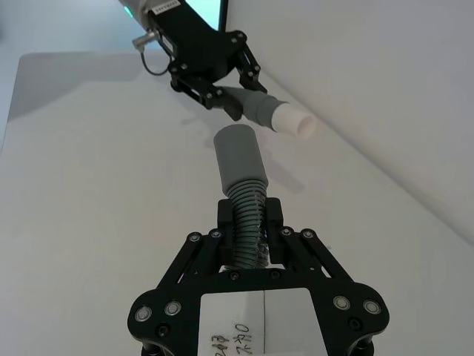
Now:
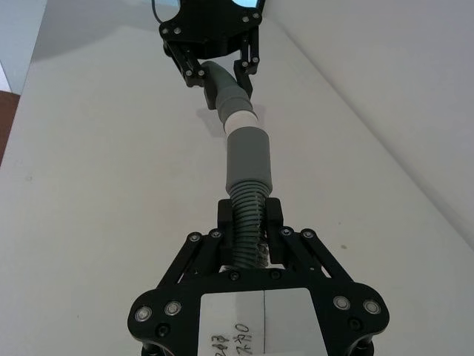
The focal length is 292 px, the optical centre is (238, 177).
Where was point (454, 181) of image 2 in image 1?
[416, 167]
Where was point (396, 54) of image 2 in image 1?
[344, 63]
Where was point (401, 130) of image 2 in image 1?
[362, 130]
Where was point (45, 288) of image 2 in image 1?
[38, 333]
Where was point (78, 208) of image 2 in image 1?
[64, 249]
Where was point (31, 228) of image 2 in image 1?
[18, 277]
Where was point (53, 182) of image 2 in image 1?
[36, 229]
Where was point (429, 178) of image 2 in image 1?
[394, 169]
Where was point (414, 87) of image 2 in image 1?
[365, 89]
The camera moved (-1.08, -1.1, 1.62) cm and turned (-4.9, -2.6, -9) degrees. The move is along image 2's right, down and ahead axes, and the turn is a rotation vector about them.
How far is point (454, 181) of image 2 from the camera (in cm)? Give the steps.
In image 1: (416, 167)
Lens distortion: small
Without the rotation = (416, 167) rotated by (4.9, 2.6, 9) degrees = (436, 171)
Disparity in x = 436 - 454 = -18 px
Pixels from centre = 436 - 238 = 198 px
Depth = (focal length * move right - pixels from centre * move ahead) / disparity = (292 * (-1.08) - 198 * 1.62) / (-18) = (-315.36 - 320.76) / (-18) = -636.12 / (-18) = 35.3 cm
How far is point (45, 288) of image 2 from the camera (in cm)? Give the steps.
In image 1: (38, 333)
Lens distortion: small
Without the rotation = (38, 333) rotated by (4.9, 2.6, 9) degrees = (45, 269)
Disparity in y = 269 - 288 = -19 px
Pixels from centre = 269 - 177 = 92 px
Depth = (focal length * move down - pixels from centre * move ahead) / disparity = (292 * (-1.1) - 92 * 1.62) / (-19) = (-321.2 - 149.04) / (-19) = -470.24 / (-19) = 24.7 cm
